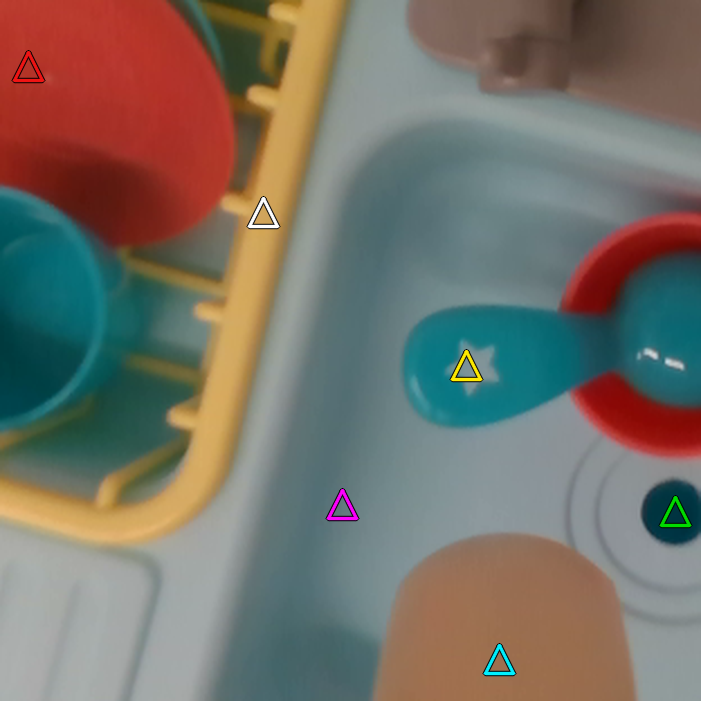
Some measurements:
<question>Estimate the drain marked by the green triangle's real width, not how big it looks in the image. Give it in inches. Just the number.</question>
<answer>0.7</answer>
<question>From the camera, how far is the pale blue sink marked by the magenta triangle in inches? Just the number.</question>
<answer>14.6</answer>
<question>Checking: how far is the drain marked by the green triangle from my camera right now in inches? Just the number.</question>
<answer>14.6</answer>
